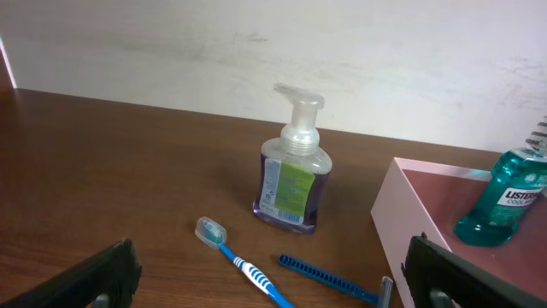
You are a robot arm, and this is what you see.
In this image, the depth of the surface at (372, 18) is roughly 0.52 m.
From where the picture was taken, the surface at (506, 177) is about 0.31 m away.
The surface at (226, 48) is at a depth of 0.55 m.
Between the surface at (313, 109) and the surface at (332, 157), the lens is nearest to the surface at (313, 109).
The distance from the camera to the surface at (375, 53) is 0.55 m.
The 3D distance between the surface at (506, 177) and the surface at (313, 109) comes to 0.24 m.
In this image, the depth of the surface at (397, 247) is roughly 0.30 m.
